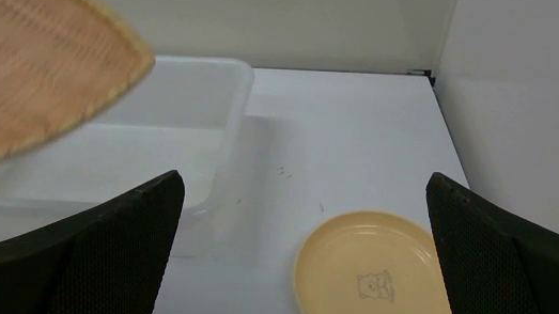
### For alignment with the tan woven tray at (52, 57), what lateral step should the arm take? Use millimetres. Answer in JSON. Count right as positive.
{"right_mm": -181}

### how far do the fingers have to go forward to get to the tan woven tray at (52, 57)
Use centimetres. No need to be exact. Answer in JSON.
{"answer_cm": 14}

